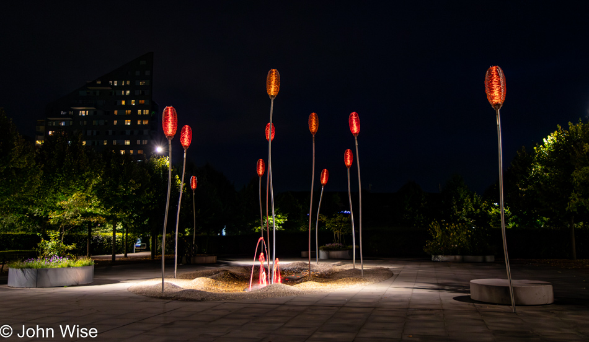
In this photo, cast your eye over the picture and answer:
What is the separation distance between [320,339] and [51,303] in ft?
19.8

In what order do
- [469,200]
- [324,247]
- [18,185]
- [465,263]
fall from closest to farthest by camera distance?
[18,185]
[465,263]
[324,247]
[469,200]

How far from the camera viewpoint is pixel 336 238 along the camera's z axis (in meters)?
31.0

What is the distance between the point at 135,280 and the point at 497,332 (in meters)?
10.9

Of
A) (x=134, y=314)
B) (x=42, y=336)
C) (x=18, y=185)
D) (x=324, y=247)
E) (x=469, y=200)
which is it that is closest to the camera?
(x=42, y=336)

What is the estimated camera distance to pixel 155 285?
11219 mm

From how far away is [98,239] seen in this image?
112 feet

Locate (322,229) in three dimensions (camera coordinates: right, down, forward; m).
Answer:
(2.44, 5.07, 38.06)

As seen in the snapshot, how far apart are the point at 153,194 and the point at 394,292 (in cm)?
1899

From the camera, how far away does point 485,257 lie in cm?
2161

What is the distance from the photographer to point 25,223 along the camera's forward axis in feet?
69.3

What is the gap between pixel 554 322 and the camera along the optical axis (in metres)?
6.76

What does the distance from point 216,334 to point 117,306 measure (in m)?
3.27

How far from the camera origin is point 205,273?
1525 cm

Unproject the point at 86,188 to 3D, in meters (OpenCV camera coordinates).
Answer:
(-9.40, 0.80, 19.89)

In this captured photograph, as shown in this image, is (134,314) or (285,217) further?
(285,217)

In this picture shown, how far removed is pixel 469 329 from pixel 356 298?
324 cm

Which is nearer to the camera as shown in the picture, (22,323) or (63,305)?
(22,323)

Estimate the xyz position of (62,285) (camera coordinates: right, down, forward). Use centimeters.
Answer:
(-636, 315, 1206)

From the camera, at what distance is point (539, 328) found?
20.9ft

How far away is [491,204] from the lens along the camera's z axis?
39.0m

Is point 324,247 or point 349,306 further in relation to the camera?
point 324,247

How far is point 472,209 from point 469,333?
38.6 metres
